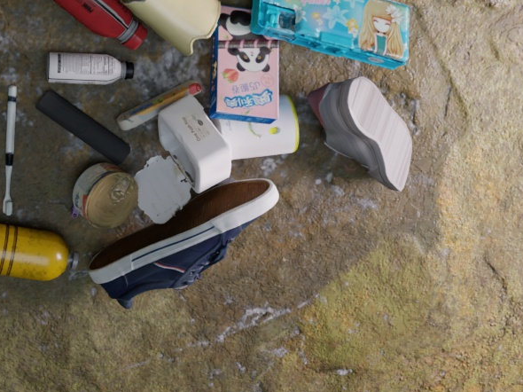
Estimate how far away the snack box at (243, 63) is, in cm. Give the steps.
Edges: (247, 9), (243, 121)
Real size ≈ 15.0 cm
Apparent size = √((247 - 243)² + (121 - 9)²) = 112 px
Focal length ≈ 810 px
Depth = focal length × real size / apparent size = 810 × 15.0 / 112 = 108.5 cm
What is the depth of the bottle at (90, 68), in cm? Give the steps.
Edges: (47, 67), (134, 70)
Real size ≈ 11.6 cm
Apparent size = √((134 - 47)² + (70 - 67)²) = 87 px
Depth = focal length × real size / apparent size = 810 × 11.6 / 87 = 108.0 cm
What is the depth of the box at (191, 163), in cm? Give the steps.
Edges: (138, 205), (227, 143)
Real size ≈ 14.8 cm
Apparent size = √((227 - 138)² + (205 - 143)²) = 108 px
Depth = focal length × real size / apparent size = 810 × 14.8 / 108 = 111.0 cm
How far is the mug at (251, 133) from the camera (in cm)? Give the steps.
Edges: (224, 140), (296, 114)
Real size ≈ 10.7 cm
Apparent size = √((296 - 224)² + (140 - 114)²) = 77 px
Depth = focal length × real size / apparent size = 810 × 10.7 / 77 = 112.6 cm
